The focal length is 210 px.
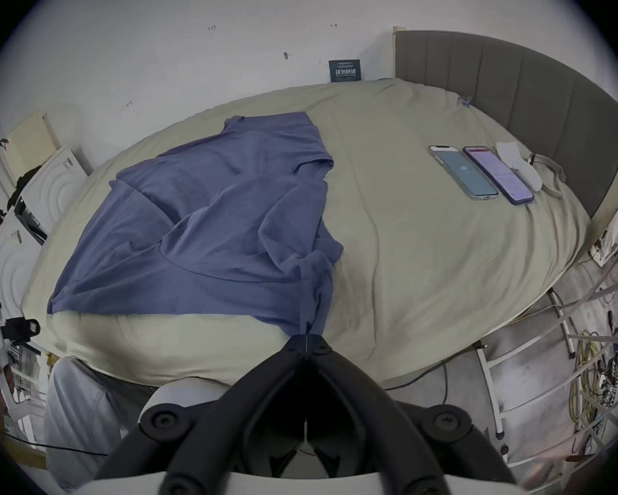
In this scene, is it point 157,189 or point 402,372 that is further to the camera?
point 157,189

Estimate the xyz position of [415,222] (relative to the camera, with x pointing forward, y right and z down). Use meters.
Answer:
(0.222, 0.126, -0.030)

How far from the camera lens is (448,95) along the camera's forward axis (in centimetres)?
46.1

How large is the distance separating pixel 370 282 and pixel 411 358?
8.5 cm

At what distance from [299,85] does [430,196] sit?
3.533 feet

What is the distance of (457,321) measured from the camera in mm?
157

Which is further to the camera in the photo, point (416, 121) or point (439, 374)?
point (439, 374)

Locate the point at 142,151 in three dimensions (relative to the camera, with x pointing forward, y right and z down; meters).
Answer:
(0.611, -0.693, -0.403)

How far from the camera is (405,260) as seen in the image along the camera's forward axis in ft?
0.64

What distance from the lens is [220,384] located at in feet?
0.56

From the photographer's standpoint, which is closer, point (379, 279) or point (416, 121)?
point (379, 279)

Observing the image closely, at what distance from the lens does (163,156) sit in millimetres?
436

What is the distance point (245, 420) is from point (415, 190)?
296 millimetres

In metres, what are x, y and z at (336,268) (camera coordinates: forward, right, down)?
(0.201, 0.027, 0.020)

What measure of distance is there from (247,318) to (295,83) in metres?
1.20

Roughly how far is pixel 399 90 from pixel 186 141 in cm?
74.8

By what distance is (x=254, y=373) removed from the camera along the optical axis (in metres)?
0.07

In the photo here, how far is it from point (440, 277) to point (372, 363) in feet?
0.35

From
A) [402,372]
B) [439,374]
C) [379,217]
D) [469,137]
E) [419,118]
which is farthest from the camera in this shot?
[439,374]

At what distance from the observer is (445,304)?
16.6 centimetres

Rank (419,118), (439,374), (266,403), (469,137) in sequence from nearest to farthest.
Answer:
(266,403)
(469,137)
(419,118)
(439,374)

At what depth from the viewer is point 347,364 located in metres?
0.08

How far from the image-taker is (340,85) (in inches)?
27.00
